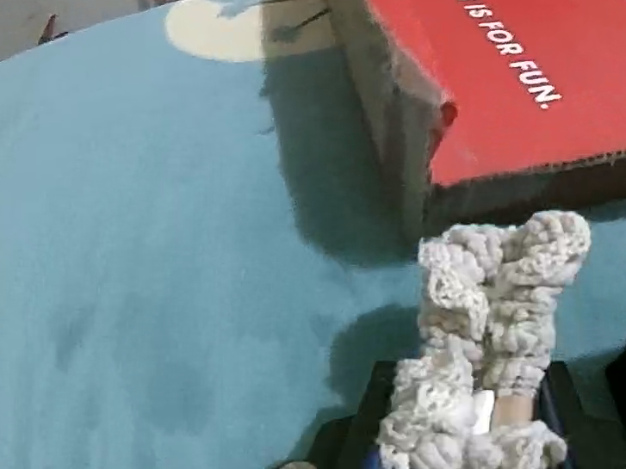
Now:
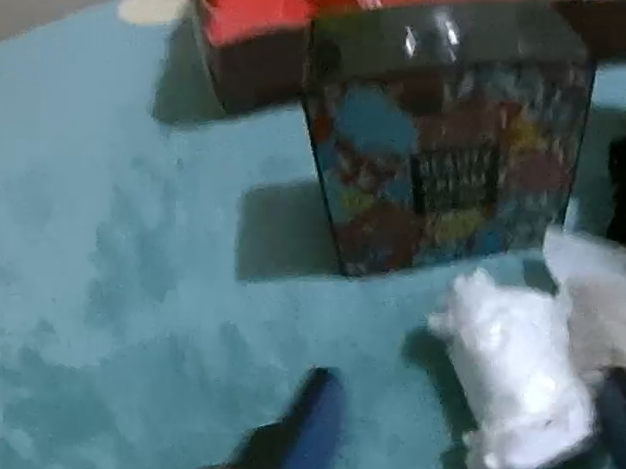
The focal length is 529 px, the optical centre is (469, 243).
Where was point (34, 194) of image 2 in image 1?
[151, 359]
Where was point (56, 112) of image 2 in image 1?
[129, 204]
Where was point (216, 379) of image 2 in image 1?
out of view
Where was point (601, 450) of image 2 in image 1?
out of view
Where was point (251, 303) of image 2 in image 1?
out of view
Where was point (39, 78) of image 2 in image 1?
[78, 135]
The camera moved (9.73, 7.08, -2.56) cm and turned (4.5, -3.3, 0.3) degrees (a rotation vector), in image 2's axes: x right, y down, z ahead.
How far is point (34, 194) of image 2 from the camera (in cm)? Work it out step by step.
Same point in image 1: (151, 359)
Lens distortion: too large to triangulate
Depth by eye ≈ 17.3 cm
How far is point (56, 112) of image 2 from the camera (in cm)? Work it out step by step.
Same point in image 1: (129, 204)
Lens distortion: too large to triangulate
Depth by eye ≈ 21.5 cm
